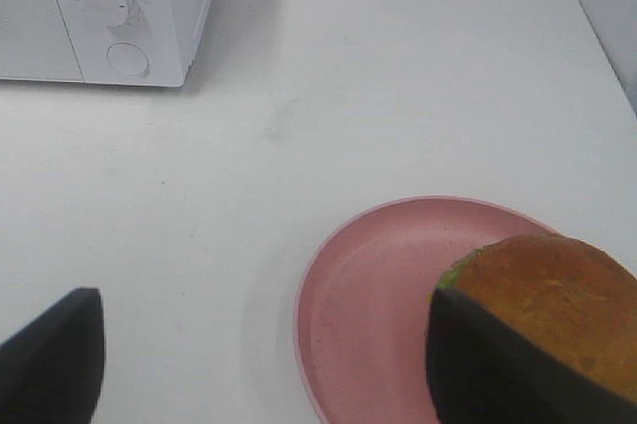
gripper pushed 200 mm where it points... still short of the microwave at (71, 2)? Return a boolean. -> true
How far in front of the end effector tip, along its axis, is the pinkish-red plate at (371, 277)? (in millimeters) No need to be exact. -> 246 mm along the approach axis.
Looking at the wrist camera feed, what's the up/down separation between the microwave and the gripper's pointing line? (in millimeters) No need to be exact. -> Should be 37 mm up.
In the left-right direction, how far is the microwave from the fingers? (in millimeters) No need to be exact. -> Roughly 150 mm to the left.
For the pinkish-red plate, what's the left/right correction for the gripper? (in millimeters) No need to be exact. -> Estimate: 77 mm to the right.
